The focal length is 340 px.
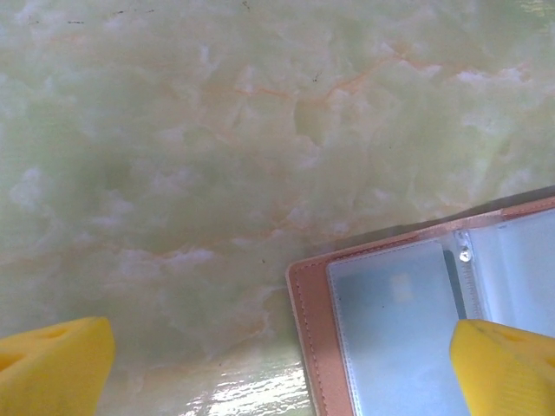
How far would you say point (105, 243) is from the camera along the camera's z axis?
0.128 meters

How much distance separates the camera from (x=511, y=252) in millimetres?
149

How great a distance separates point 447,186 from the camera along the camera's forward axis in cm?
15.5

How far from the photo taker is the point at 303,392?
0.451ft

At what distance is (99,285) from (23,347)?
56mm

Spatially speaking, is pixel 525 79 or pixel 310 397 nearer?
pixel 310 397

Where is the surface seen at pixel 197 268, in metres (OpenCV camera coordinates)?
(-0.031, 0.024, 0.133)

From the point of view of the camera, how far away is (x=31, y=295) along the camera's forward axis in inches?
4.81

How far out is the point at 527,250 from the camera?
15.0cm

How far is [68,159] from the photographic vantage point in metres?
0.127

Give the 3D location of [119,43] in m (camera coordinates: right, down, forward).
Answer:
(-0.063, -0.065, 0.133)

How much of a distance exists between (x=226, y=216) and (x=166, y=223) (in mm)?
23

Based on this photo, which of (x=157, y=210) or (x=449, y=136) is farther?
(x=449, y=136)

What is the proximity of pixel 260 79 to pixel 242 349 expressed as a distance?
0.363 feet

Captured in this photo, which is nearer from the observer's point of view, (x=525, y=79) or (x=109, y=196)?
(x=109, y=196)

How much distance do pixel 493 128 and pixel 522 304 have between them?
82 millimetres

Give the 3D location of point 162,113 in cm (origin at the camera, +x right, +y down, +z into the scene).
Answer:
(-4.6, -3.7, 13.5)

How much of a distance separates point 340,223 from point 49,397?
110 millimetres

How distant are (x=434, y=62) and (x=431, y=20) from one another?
21 millimetres

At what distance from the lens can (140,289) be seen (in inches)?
5.07

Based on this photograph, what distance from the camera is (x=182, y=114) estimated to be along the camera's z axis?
13.6 cm
